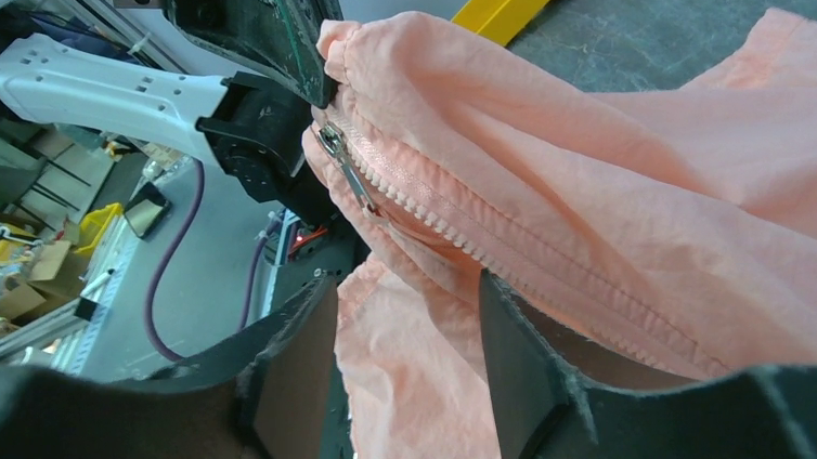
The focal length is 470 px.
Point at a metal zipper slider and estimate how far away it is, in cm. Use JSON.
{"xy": [329, 135], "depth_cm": 15.1}
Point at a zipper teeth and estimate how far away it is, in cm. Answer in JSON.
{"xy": [426, 217], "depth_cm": 12.8}
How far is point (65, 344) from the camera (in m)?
0.673
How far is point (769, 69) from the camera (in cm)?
27.1
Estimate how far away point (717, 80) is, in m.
0.310
